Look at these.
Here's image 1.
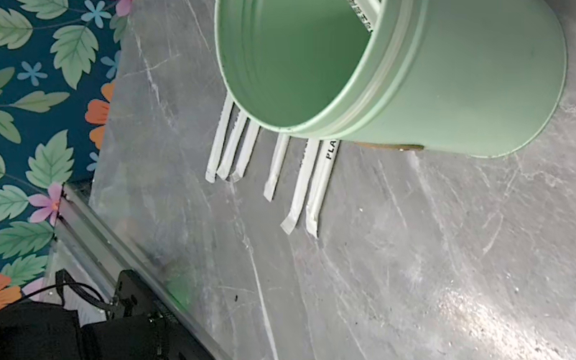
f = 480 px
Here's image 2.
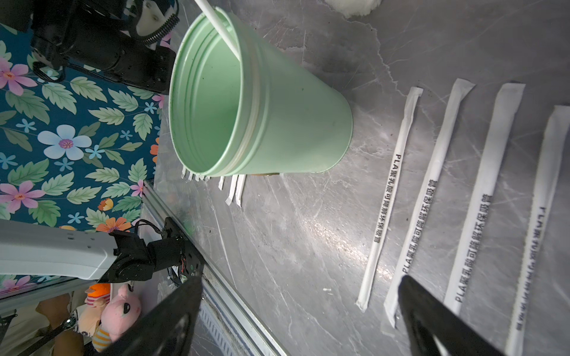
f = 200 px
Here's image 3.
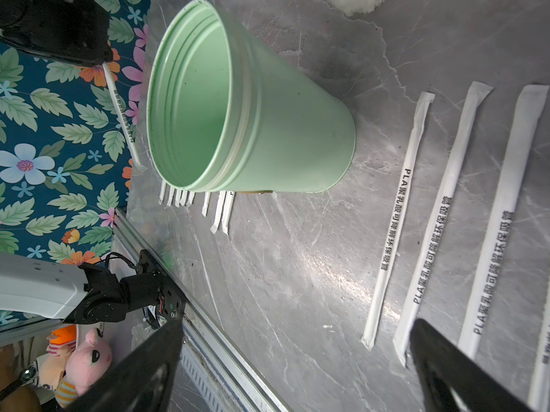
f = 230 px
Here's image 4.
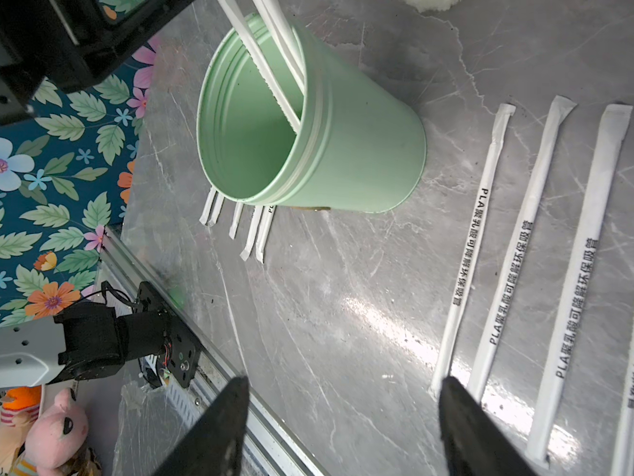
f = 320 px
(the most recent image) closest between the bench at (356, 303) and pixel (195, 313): The bench at (356, 303)
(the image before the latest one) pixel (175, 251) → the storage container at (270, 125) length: 16.5 inches
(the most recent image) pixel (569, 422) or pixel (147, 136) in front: Pixel (569, 422)
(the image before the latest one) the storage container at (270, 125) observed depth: 5.5 inches
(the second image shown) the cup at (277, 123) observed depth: 5.5 inches
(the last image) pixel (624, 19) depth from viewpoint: 7.5 inches
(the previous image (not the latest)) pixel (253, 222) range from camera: 13.1 inches
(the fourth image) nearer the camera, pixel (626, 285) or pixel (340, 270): Pixel (626, 285)
